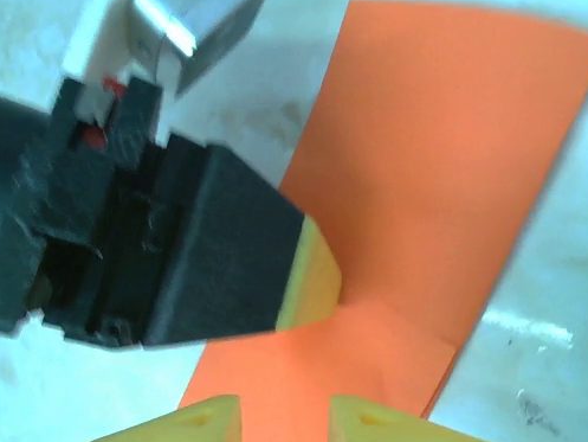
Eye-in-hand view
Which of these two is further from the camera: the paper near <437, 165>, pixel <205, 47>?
The paper near <437, 165>.
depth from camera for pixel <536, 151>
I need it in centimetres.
14.5cm.
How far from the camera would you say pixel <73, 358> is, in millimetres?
248mm.
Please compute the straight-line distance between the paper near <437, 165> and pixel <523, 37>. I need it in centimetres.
4.9cm.
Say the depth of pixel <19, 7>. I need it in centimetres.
38.5cm.
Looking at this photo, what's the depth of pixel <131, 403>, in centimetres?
21.7cm.
